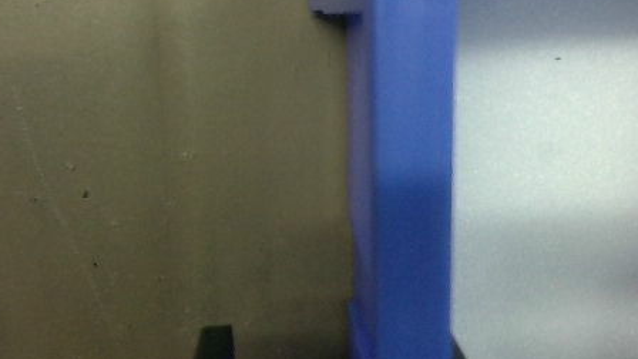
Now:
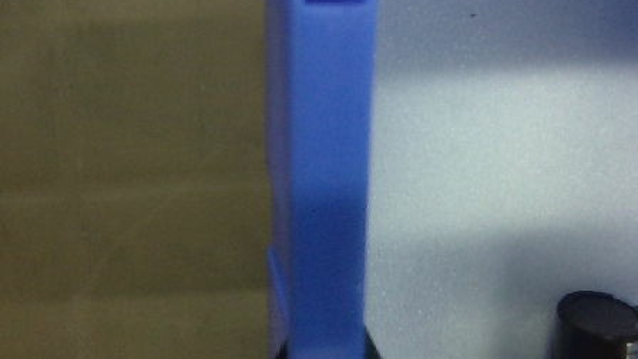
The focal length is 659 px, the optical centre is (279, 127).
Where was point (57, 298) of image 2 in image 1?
out of view
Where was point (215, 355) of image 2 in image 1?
out of view
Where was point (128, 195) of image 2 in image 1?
out of view
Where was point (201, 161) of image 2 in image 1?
out of view
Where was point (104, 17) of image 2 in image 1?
out of view
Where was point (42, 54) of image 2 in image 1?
out of view
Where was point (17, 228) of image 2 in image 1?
out of view
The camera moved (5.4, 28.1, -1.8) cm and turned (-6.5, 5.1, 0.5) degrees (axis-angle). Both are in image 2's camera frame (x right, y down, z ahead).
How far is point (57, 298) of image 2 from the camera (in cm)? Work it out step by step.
In image 1: out of view, so can't triangulate
Depth ≈ 34.9 cm
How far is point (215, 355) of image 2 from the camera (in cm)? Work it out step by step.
In image 1: out of view, so can't triangulate
Depth ≈ 36.9 cm
